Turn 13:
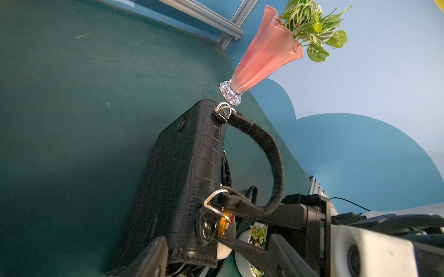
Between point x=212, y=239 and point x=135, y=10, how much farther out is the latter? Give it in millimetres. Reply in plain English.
My estimate is 264 mm.

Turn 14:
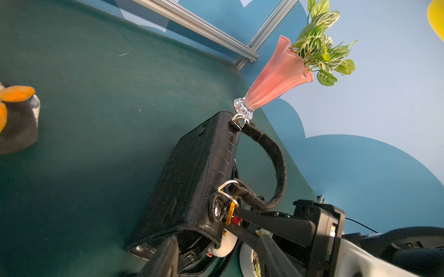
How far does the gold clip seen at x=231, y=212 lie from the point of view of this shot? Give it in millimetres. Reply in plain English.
It's 144 mm away.

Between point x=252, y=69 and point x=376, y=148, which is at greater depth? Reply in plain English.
Point x=252, y=69 sits farther back.

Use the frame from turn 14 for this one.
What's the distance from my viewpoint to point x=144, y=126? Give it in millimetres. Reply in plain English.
That's 272 mm.

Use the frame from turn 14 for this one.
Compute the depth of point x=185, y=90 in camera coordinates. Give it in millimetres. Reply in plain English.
386 mm.

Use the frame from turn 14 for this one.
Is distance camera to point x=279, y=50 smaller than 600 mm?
yes

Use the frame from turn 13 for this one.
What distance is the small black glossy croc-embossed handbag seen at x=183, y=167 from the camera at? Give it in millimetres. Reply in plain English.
Looks like 148 mm.

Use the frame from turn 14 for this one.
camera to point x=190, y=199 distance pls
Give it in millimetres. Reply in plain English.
About 145 mm from the camera.

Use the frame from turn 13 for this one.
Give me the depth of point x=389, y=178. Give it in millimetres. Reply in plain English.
539 mm.

